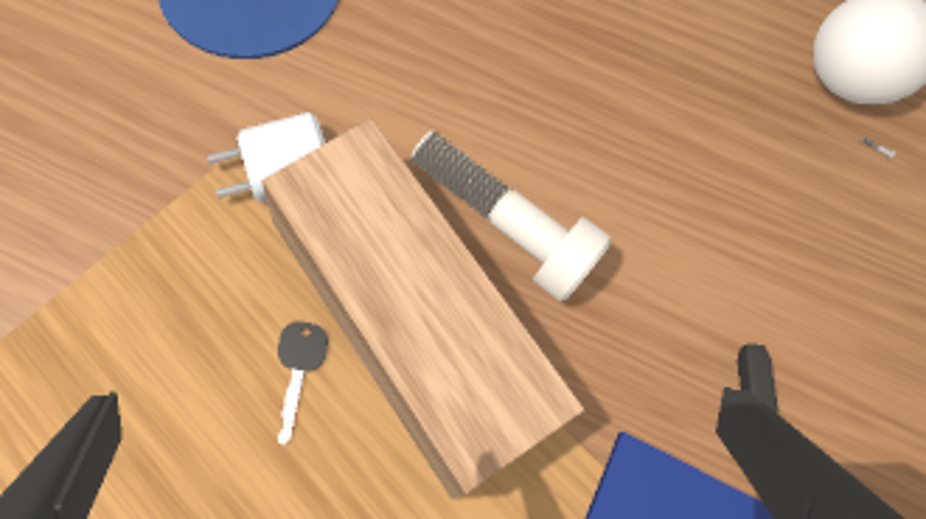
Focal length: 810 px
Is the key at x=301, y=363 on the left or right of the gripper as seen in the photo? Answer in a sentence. With respect to the fingers, the key at x=301, y=363 is located on the left.
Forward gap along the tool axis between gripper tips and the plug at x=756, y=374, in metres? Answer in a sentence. The gripper's remaining advance to be level with the plug at x=756, y=374 is 0.20 m.
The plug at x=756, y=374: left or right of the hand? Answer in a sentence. From the hand's current position, the plug at x=756, y=374 is to the right.
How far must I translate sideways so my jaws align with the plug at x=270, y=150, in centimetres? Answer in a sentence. Compared with the fingertips, the plug at x=270, y=150 sits off to the side by 5 cm left.
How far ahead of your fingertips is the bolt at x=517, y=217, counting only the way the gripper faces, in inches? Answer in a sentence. The bolt at x=517, y=217 lies ahead of the gripper tips, along the gripper axis, by 9 in.
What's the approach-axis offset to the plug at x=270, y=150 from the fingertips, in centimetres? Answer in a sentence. Depth-wise, along the approach, the plug at x=270, y=150 lies in front of the fingers by 26 cm.
